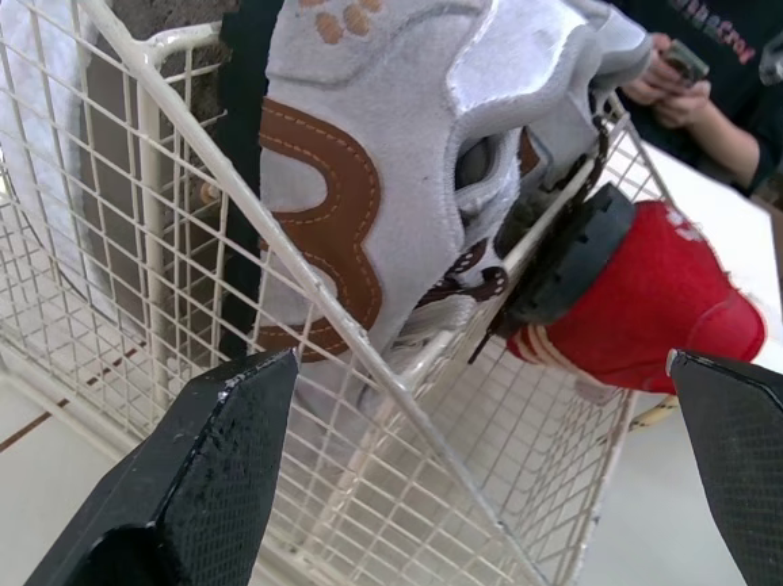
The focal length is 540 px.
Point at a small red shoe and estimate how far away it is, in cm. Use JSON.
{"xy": [664, 297], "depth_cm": 16.3}
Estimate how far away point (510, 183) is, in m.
0.149
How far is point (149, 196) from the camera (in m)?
0.130
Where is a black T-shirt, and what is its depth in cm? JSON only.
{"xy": [729, 33], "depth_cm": 98.6}
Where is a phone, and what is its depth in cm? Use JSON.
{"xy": [691, 71], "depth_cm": 89.2}
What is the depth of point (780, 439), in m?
0.068
